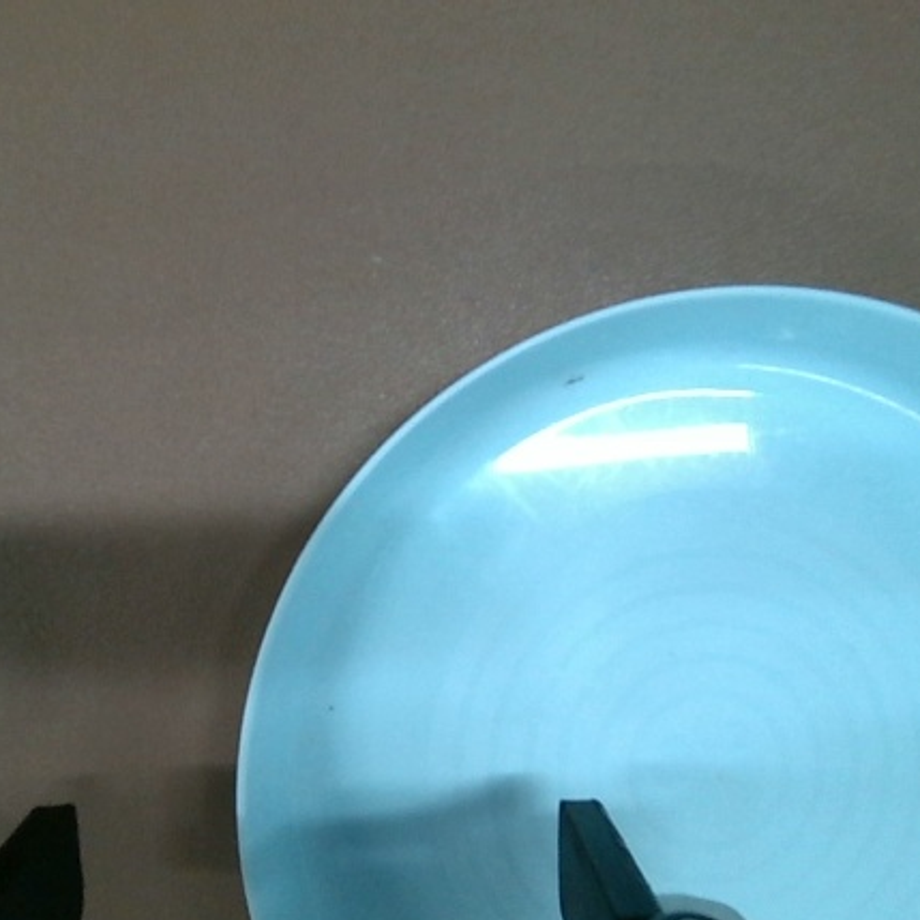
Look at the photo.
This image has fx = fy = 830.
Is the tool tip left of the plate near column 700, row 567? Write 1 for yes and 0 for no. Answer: 1
